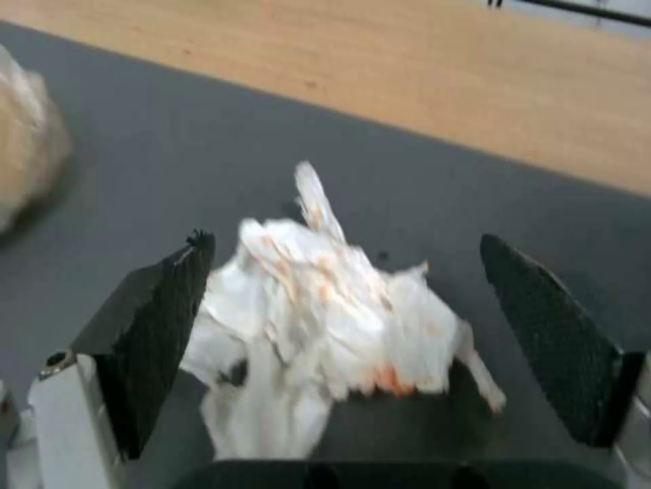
From the camera's viewpoint, is the spot at pixel (512, 394) closer in than the spot at pixel (311, 112)? Reply YES or NO.
YES

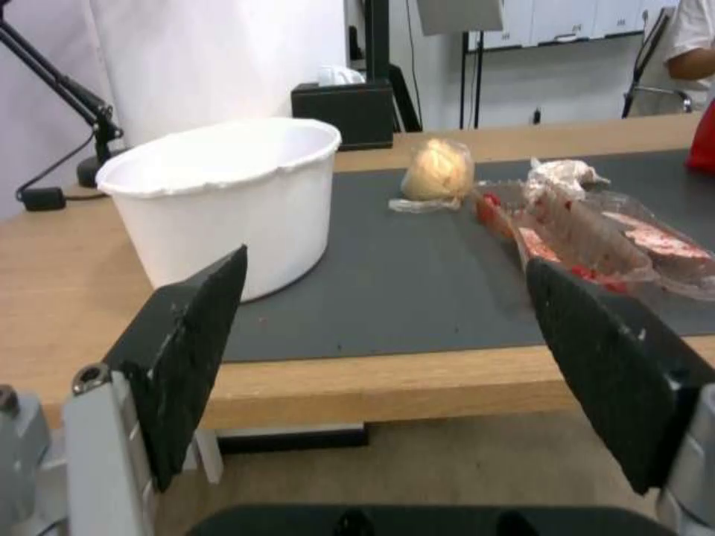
From the camera's viewpoint, is the spot at pixel (567, 374) closer in than the spot at pixel (372, 269)? Reply YES or NO.
YES

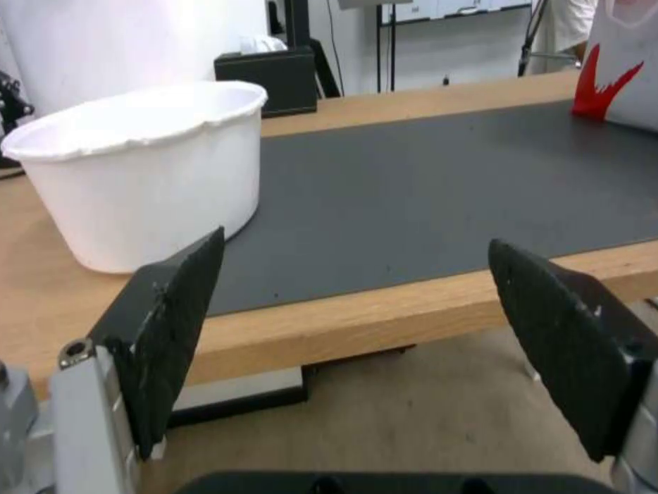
From the camera's viewpoint, is the spot at pixel (123, 153) closer in than the spot at pixel (99, 377)? Reply YES or NO.
NO

